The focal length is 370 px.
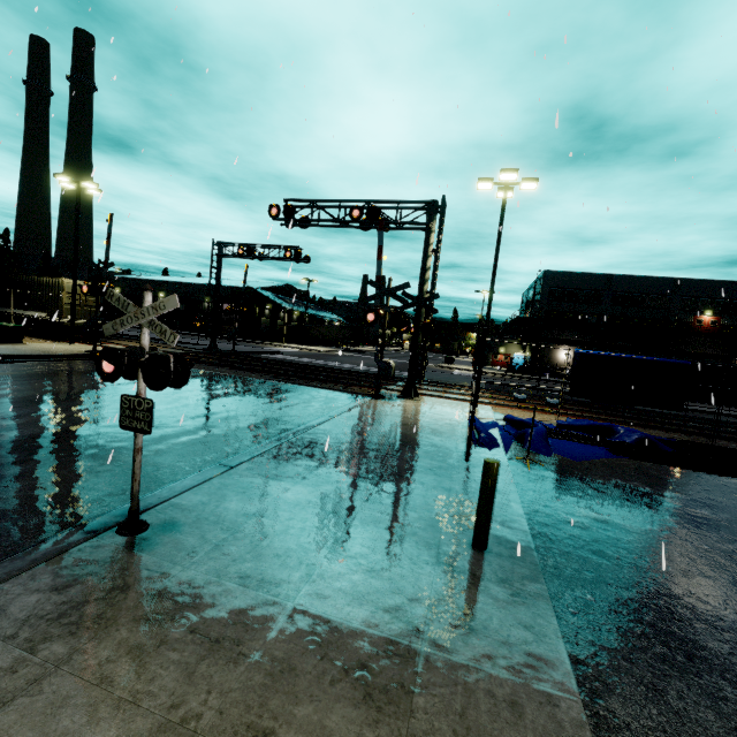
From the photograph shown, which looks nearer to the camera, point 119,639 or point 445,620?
point 119,639

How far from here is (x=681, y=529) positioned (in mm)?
6562

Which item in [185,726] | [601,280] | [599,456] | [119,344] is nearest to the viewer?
[185,726]

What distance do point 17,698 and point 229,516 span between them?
2.60m

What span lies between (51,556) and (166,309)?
9.17ft

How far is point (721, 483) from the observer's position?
969cm

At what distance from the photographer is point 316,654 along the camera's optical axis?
301 cm

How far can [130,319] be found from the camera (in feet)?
13.7

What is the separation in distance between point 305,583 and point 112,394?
11669 millimetres

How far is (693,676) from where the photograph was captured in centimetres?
340

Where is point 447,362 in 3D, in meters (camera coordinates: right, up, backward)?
(10.92, 0.88, -51.00)

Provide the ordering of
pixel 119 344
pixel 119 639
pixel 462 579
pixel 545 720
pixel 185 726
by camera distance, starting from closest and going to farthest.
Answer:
pixel 185 726 → pixel 545 720 → pixel 119 639 → pixel 462 579 → pixel 119 344

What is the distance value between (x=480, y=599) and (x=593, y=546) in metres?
2.80

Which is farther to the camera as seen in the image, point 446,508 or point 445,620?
point 446,508

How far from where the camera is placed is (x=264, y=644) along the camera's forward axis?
3.05 meters

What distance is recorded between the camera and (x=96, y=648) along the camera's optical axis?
112 inches

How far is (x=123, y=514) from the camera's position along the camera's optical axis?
4.70m

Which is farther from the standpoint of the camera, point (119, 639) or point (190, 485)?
point (190, 485)

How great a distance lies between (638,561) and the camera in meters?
5.30

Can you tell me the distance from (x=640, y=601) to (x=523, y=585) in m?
1.52

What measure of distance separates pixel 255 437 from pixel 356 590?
6.31m

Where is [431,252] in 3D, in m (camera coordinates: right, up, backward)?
(2.80, 5.16, -16.42)

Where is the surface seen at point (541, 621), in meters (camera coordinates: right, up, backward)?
(1.73, -2.53, -3.68)
